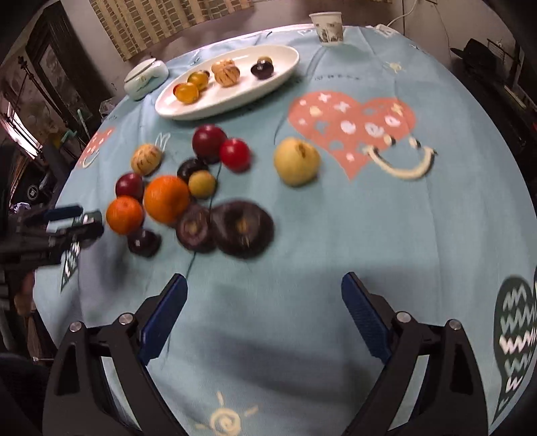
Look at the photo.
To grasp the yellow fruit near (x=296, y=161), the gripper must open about 3.7 cm.
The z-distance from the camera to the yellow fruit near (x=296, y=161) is 15.1 cm.
